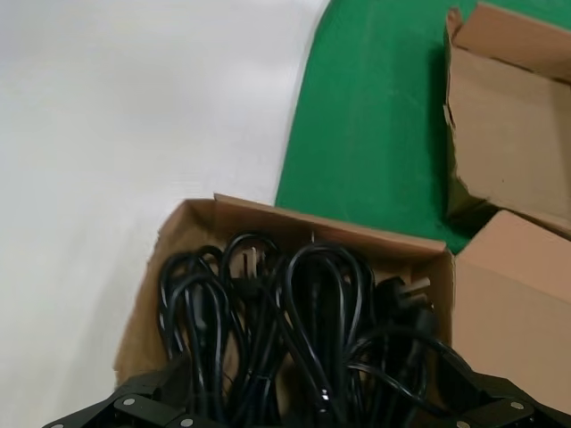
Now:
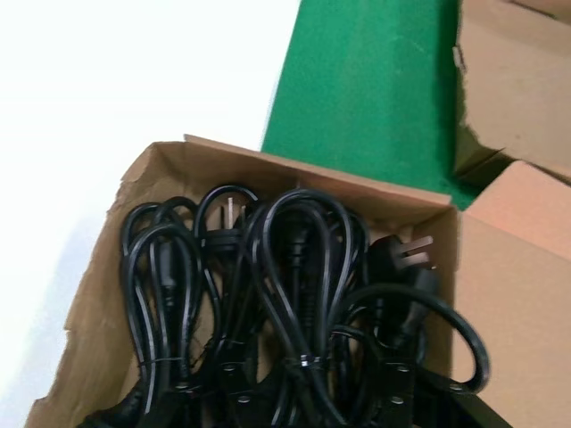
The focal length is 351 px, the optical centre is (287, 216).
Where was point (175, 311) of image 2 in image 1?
[207, 350]
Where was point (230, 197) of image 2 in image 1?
[253, 247]
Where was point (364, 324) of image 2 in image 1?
[372, 357]
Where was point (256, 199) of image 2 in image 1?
[275, 247]
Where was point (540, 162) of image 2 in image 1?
[522, 210]
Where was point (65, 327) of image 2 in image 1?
[114, 368]
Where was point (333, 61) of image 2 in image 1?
[337, 116]
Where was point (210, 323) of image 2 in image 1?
[235, 358]
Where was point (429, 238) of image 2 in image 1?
[427, 280]
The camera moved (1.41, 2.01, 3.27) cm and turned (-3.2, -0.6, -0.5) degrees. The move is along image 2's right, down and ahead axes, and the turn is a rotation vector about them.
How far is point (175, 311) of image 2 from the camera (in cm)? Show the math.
In image 1: (207, 350)
Lens distortion: small
With the camera's turn undone = (207, 350) rotated by (3.2, 0.6, 0.5) degrees = (211, 327)
Shift in x = 211 - 175 = 36 px
Pixels from centre = 211 - 287 = -76 px
Depth = (focal length * move right - pixels from centre * move ahead) / shift = (351 * 1.41 - (-76) * 3.27) / 36 = (494.91 - (-248.52)) / 36 = 743.43 / 36 = 20.7 cm
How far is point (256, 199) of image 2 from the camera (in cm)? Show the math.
In image 1: (275, 247)
Lens distortion: small
With the camera's turn undone = (275, 247) rotated by (3.2, 0.6, 0.5) degrees = (279, 227)
Shift in y = 227 - 199 = 28 px
Pixels from centre = 227 - 216 = 11 px
Depth = (focal length * move down - pixels from centre * move ahead) / shift = (351 * 2.01 - 11 * 3.27) / 28 = (705.51 - 35.97) / 28 = 669.54 / 28 = 23.9 cm
